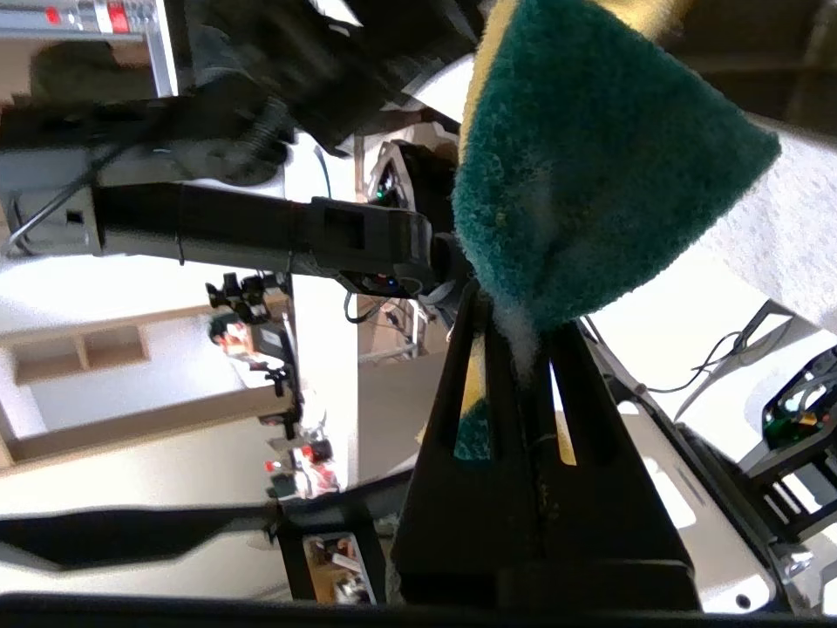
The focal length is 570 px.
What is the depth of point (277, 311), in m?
2.656
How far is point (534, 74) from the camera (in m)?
0.091
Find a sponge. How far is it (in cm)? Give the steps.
Pixel: (613, 155)
Endpoints: (464, 248), (666, 54)
Span in pixels = sqrt((666 - 464)**2 + (248 - 54)**2) = 280 px
Actual span ~ 4.4 cm
Distance = focal length * actual span / span in pixels = 570 * 4.4 / 280 = 9.0 cm
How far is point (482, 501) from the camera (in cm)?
7.6
